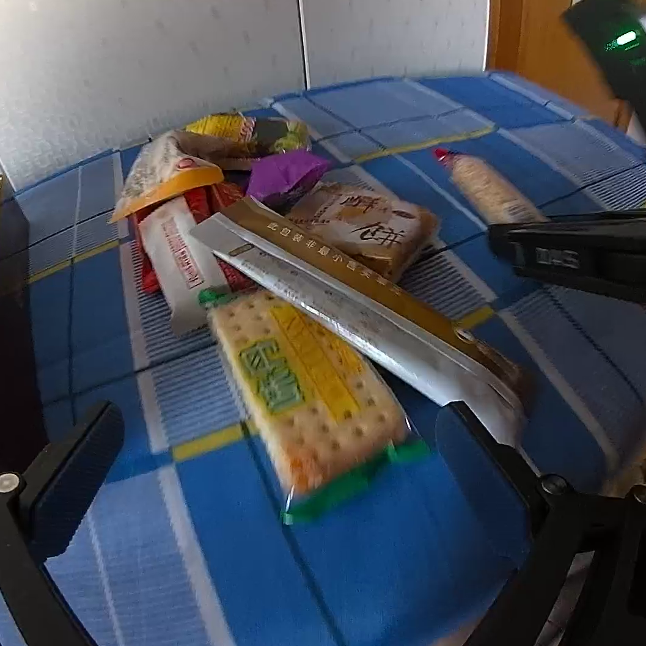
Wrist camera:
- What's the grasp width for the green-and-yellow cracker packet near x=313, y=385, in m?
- I'd estimate 0.049 metres.
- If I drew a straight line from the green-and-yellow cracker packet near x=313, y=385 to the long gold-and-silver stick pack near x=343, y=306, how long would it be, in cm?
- I'd say 3.4 centimetres.
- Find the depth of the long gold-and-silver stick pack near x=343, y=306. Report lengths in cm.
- Approximately 15.0 centimetres.
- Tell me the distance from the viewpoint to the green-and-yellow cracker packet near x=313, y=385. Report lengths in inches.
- Approximately 5.4 inches.
